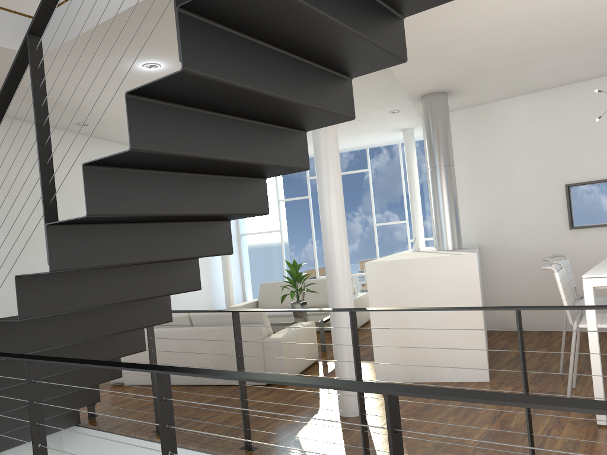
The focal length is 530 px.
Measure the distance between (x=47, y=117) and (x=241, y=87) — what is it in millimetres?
733

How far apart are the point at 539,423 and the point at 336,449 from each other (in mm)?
1029

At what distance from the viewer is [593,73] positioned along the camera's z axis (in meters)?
4.37

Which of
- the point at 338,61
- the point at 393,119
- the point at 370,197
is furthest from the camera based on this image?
the point at 370,197

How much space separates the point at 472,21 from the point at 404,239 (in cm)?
516

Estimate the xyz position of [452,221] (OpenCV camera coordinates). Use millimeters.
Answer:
(1271, -165, 4480)

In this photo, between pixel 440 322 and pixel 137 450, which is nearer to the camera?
pixel 137 450

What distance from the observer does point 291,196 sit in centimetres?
858

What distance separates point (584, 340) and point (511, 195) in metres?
1.46

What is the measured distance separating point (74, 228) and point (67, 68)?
2308 mm

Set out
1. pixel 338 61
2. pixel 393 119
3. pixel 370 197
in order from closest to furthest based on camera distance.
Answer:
1. pixel 338 61
2. pixel 393 119
3. pixel 370 197

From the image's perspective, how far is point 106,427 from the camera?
10.7 feet

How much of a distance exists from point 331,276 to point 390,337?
2.90ft

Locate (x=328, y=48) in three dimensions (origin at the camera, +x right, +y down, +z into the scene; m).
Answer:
(0.09, -0.65, 1.78)

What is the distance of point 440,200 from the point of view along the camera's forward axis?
4.50 meters

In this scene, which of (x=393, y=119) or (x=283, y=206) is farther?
(x=283, y=206)

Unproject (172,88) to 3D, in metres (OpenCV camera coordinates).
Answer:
(-0.38, -0.44, 1.52)

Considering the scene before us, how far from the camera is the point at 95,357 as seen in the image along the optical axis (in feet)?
8.90

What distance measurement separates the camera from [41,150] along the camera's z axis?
182cm

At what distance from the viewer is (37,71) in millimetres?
1828

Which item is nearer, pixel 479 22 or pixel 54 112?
pixel 479 22

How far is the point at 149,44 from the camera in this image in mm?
3414

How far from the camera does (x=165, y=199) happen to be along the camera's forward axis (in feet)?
6.30
